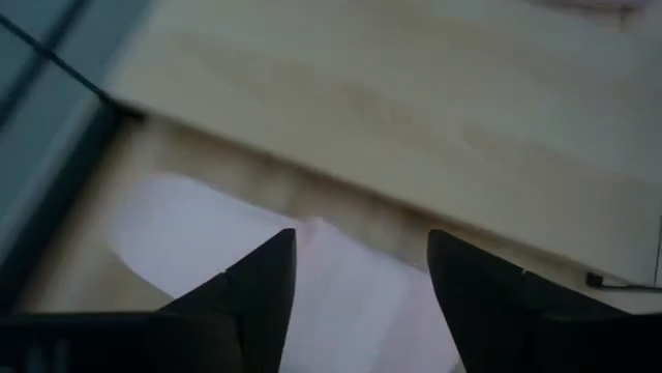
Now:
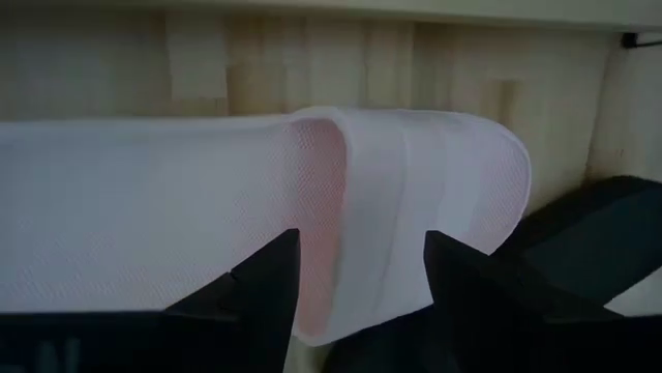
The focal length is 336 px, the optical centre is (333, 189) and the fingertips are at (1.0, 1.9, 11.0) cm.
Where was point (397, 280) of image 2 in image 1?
[332, 362]
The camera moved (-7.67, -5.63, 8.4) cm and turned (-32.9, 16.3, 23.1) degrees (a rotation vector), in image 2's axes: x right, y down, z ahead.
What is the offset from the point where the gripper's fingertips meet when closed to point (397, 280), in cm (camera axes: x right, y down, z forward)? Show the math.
In image 1: (332, 362)
Lens distortion: small
Corrected for the turn = (332, 362) rotated by (32.9, -16.3, -23.1) degrees = (265, 167)
Shift in x = 265 - 397 = -132 px
Pixels from centre = 265 - 333 = -68 px
Depth = (focal length * move right - pixels from centre * move ahead) / shift = (336 * (-7.67) - (-68) * 8.4) / (-132) = (-2577.12 - (-571.2)) / (-132) = -2005.92 / (-132) = 15.2 cm
Right of the camera = (x - centre x) * depth / focal length = (397 - 333) * 15.2 / 336 = 2.9 cm
Down from the camera = (y - centre y) * depth / focal length = (280 - 189) * 15.2 / 336 = 4.1 cm
Offset = (right, down, depth) - fingertips = (2.9, 4.1, 15.2) - (1.0, 1.9, 11.0) = (1.9, 2.2, 4.2) cm
Would the fingertips close on that exact spot? no
